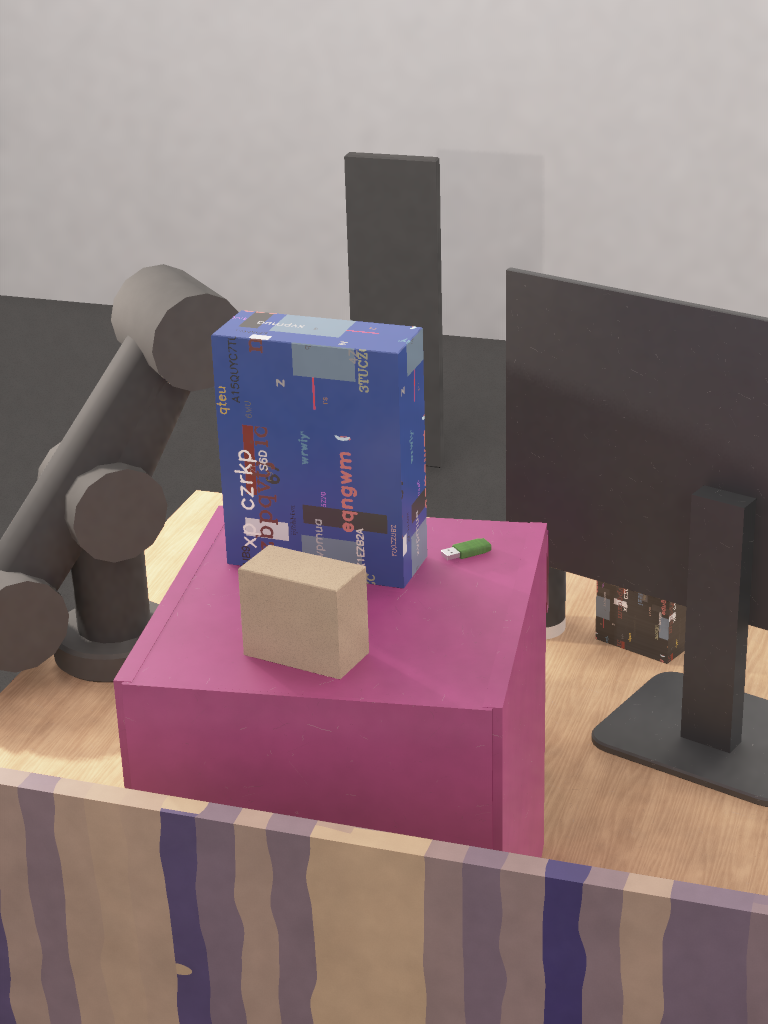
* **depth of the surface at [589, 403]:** 6 feet.
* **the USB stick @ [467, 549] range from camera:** 5 feet.
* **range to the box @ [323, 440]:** 5 feet.
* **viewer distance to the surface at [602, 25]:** 16 feet.
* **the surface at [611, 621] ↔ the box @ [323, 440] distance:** 2 feet.
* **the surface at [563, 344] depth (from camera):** 6 feet.
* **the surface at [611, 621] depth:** 7 feet.
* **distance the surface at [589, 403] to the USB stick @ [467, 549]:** 1 foot.
